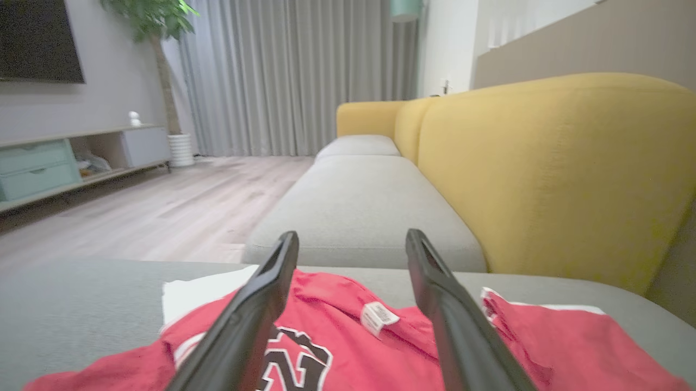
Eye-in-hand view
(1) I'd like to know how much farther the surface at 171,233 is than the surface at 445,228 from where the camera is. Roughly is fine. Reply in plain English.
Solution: The offset in depth of the surface at 171,233 relative to the surface at 445,228 is 0.8 m.
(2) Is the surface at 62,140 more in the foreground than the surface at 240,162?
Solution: yes
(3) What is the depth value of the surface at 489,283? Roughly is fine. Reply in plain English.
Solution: From the lens, the surface at 489,283 is about 0.4 m away.
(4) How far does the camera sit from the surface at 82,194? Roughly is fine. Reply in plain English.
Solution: Measured from the camera, the surface at 82,194 is 2.2 m away.
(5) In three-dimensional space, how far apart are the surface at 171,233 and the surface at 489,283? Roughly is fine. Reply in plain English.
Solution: Measured point to point, the surface at 171,233 and the surface at 489,283 are 1.5 m apart.
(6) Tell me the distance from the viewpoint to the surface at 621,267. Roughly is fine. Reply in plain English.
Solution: The depth of the surface at 621,267 is 0.5 m.
